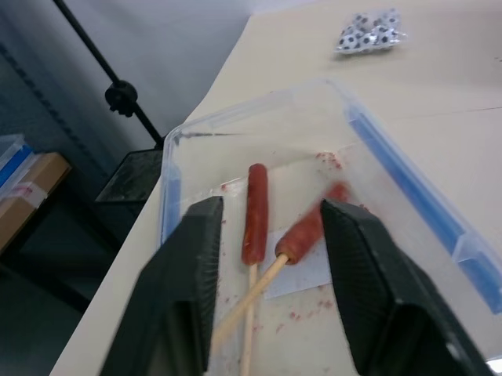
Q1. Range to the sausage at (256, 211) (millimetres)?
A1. 241 mm.

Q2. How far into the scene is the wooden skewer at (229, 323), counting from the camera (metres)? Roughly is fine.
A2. 0.18 m.

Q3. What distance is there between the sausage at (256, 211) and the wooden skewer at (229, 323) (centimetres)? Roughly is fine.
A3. 9 cm.

